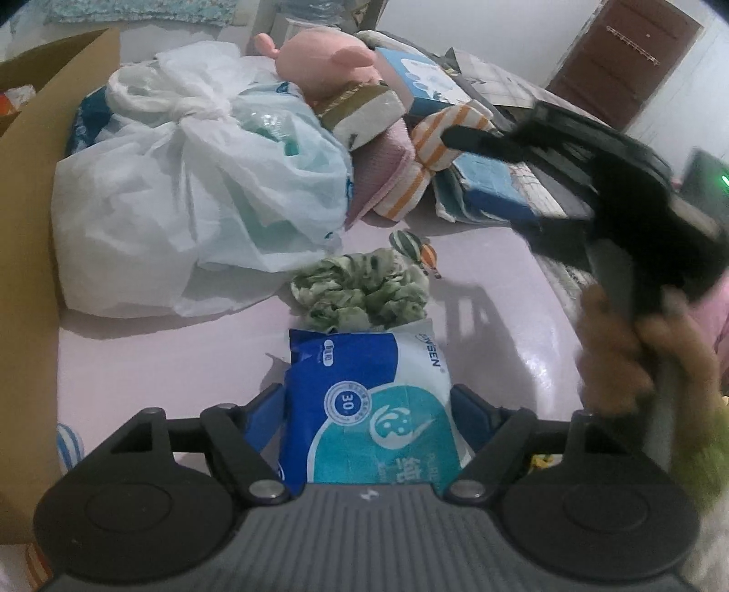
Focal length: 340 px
distance camera the spot at pixel x=119, y=228
(Unit: cm) -> ~13.8 cm.
From the camera, how far is the spot at pixel x=603, y=207? (Unit: cm) -> ~15.4 cm.
How far is the spot at pixel x=618, y=365 located from the spot at pixel x=603, y=207? (Unit: cm) -> ~8.9 cm.
Along the viewing direction, how far away is the spot at pixel x=159, y=97? (Unit: cm) -> ~14.9 cm.
how far apart the spot at pixel x=367, y=195 and the spot at pixel x=410, y=251
(Unit: cm) -> ~5.9 cm.
